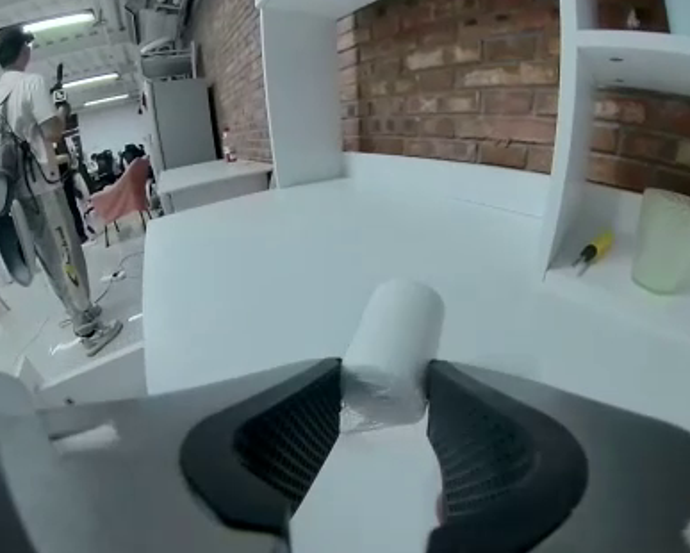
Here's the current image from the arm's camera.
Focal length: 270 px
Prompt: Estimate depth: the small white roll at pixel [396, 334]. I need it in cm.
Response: I'd say 10.8 cm.

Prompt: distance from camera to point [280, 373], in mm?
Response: Maybe 91 mm.

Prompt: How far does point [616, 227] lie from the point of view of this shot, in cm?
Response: 29.3 cm, roughly.

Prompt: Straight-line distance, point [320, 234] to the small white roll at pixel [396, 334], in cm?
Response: Close to 34.4 cm.

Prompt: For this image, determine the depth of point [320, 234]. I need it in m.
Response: Depth: 0.433 m.

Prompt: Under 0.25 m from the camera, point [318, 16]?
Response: No.

